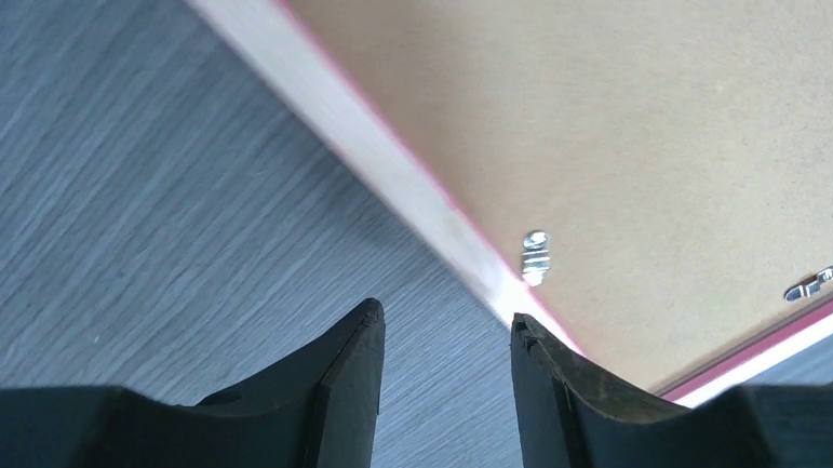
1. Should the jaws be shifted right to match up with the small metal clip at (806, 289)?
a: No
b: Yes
b: Yes
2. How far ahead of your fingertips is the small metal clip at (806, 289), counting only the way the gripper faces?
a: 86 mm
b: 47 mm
b: 47 mm
